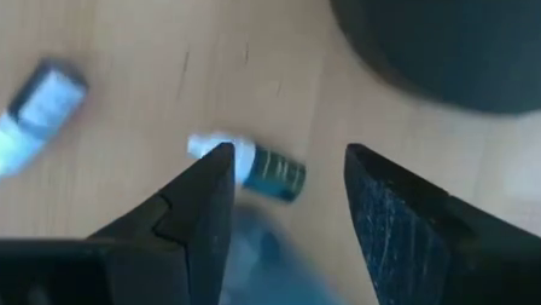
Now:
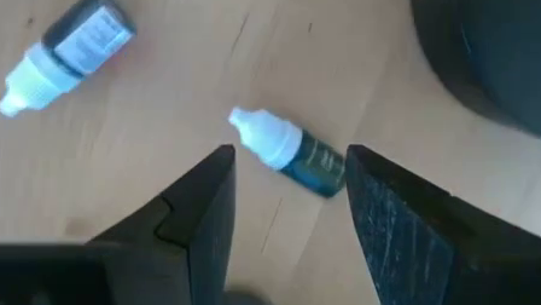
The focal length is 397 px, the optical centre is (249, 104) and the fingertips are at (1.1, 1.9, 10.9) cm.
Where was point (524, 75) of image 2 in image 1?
[444, 63]
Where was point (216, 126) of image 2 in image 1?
[176, 154]
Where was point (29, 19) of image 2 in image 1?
out of view
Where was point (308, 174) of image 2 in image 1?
[266, 182]
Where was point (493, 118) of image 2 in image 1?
[434, 101]
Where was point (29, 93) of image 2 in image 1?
[4, 159]
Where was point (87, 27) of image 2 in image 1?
[44, 93]
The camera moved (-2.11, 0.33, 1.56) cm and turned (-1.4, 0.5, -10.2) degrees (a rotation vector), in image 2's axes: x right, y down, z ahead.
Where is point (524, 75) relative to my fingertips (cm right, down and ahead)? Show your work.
Match in image 1: (444, 63)
Lens distortion: small
Corrected for the turn = (444, 63) rotated by (1.4, -0.5, 10.2) degrees = (445, 88)
Parallax in x = 445 - 524 = -79 px
Pixels from centre = 445 - 249 = 196 px
Depth = (focal length * move right - pixels from centre * move ahead) / parallax = (397 * (-2.11) - 196 * 1.56) / (-79) = (-837.67 - 305.76) / (-79) = -1143.43 / (-79) = 14.5 cm
Right of the camera = (x - centre x) * depth / focal length = (524 - 249) * 14.5 / 397 = 10.0 cm
Down from the camera = (y - centre y) * depth / focal length = (75 - 104) * 14.5 / 397 = -1.1 cm
Offset = (right, down, depth) - fingertips = (10.0, -1.1, 14.5) - (1.1, 1.9, 10.9) = (8.9, -3.0, 3.6) cm
Between the fingers? no
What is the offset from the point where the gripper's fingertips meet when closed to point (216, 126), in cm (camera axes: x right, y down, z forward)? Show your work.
Match in image 1: (176, 154)
Lens distortion: small
Corrected for the turn = (176, 154) rotated by (1.4, -0.5, 10.2) degrees = (166, 130)
Parallax in x = 166 - 216 = -50 px
Pixels from centre = 166 - 249 = -83 px
Depth = (focal length * move right - pixels from centre * move ahead) / parallax = (397 * (-2.11) - (-83) * 1.56) / (-50) = (-837.67 - (-129.48)) / (-50) = -708.19 / (-50) = 14.2 cm
Right of the camera = (x - centre x) * depth / focal length = (216 - 249) * 14.2 / 397 = -1.2 cm
Down from the camera = (y - centre y) * depth / focal length = (126 - 104) * 14.2 / 397 = 0.8 cm
Offset = (right, down, depth) - fingertips = (-1.2, 0.8, 14.2) - (1.1, 1.9, 10.9) = (-2.3, -1.1, 3.3) cm
Between the fingers? no
